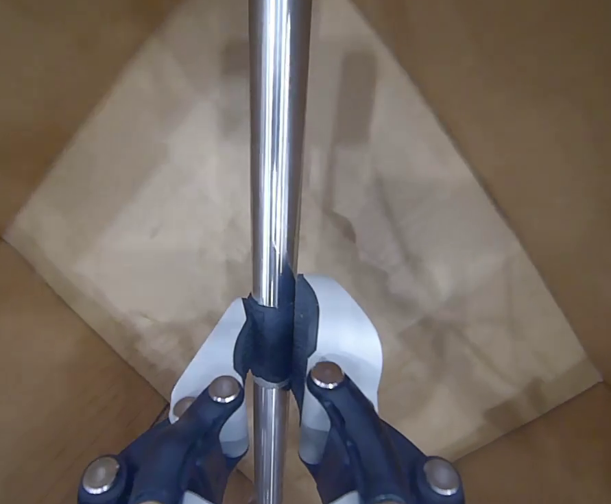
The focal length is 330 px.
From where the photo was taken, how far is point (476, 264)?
0.193 metres

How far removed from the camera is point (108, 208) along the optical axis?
18.9cm

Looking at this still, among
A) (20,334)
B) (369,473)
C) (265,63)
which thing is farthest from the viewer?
(20,334)

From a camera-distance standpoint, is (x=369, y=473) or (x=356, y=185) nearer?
(x=369, y=473)

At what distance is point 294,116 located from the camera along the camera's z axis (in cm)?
9.8

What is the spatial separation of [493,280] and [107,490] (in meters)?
0.203

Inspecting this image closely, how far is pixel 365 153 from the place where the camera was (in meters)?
0.181

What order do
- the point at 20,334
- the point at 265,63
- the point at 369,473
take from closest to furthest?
1. the point at 369,473
2. the point at 265,63
3. the point at 20,334

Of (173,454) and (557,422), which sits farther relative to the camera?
(557,422)

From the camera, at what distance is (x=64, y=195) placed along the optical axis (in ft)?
0.617

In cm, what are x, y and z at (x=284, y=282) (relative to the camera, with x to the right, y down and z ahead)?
(-0.7, 1.2, 11.5)

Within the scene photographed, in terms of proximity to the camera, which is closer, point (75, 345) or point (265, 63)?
point (265, 63)

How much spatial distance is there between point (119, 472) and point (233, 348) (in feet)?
0.141

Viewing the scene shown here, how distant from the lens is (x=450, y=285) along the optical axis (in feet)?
0.643

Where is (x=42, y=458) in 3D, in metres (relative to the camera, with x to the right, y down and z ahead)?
(-0.125, 0.098, 0.140)

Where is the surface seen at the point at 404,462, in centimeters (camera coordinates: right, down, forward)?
(2.3, 4.8, 7.3)

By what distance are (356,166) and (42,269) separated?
20.0 centimetres

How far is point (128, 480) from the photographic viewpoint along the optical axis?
2.59 inches

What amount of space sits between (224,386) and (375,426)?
0.038 meters

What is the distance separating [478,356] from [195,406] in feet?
0.610

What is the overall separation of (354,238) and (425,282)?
5.0cm

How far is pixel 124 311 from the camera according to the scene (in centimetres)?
20.2

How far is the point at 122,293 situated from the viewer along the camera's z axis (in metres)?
0.200
